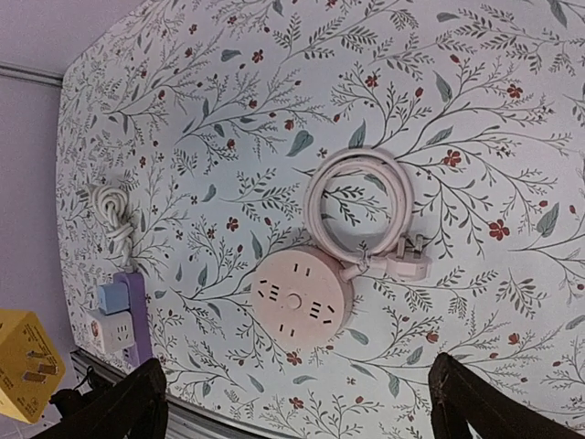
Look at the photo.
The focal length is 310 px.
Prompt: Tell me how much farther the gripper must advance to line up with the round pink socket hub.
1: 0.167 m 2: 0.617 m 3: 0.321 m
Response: 1

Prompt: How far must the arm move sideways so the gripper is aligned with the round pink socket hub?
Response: 0.007 m right

